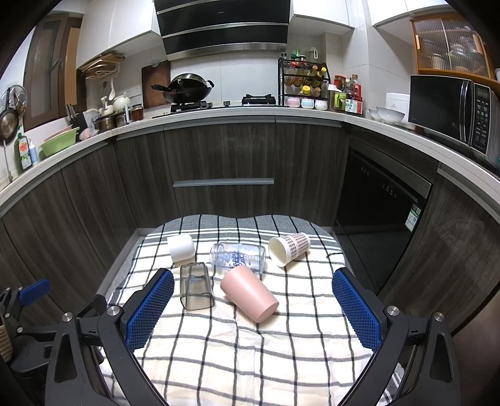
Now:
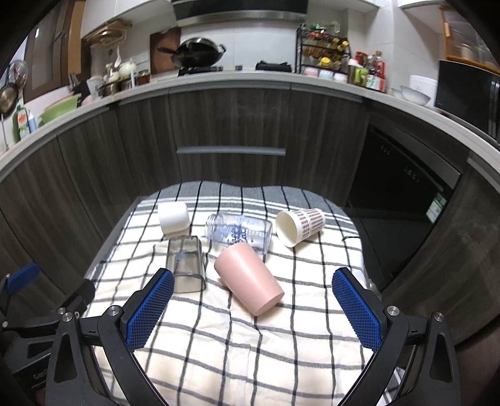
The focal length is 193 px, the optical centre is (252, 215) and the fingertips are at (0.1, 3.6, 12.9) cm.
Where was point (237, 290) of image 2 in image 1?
[240, 303]
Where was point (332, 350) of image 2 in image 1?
[323, 347]
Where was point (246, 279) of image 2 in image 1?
[247, 294]
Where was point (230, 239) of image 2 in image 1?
[231, 264]
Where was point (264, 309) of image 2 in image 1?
[263, 317]
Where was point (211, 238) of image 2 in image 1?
[215, 264]
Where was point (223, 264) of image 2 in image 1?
[227, 283]
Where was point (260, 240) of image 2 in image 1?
[256, 263]
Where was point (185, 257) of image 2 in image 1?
[194, 281]
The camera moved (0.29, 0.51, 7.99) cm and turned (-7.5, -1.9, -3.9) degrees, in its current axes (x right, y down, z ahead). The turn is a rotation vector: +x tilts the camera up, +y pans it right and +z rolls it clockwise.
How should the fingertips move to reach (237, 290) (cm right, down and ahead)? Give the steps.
Same point in image 1: (240, 303)
Lens distortion: too large to triangulate
Depth by eye ≈ 27.6 cm
Right of the camera ≈ -2.3 cm
Down from the camera ≈ 11.4 cm
From the fingertips = (right, down, depth) − fingertips = (-2.3, 11.4, 27.6) − (0.1, 3.6, 12.9) = (-2.4, 7.8, 14.7) cm
Between the fingers? no
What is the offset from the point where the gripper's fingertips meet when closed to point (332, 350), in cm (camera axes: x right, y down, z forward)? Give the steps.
Same point in image 1: (323, 347)
Lens distortion: large, but it mostly cancels out here
With the camera's turn undone = (323, 347) rotated by (7.5, 1.9, 3.9) degrees = (317, 318)
Parallax in y = 318 − 350 = -32 px
Pixels from centre = 318 − 215 = 103 px
Depth = (focal length × move down − pixels from centre × move ahead) ÷ parallax = (193 × 0.51 − 103 × 7.99) ÷ (-32) = (98.43 − 822.97) ÷ (-32) = -724.54 ÷ (-32) = 22.6 cm
Right of the camera ≈ 12.2 cm
Down from the camera ≈ 21.1 cm
From the fingertips = (right, down, depth) − fingertips = (12.2, 21.1, 22.6) − (0.1, 3.6, 12.9) = (12.1, 17.5, 9.7) cm
Between the fingers? no
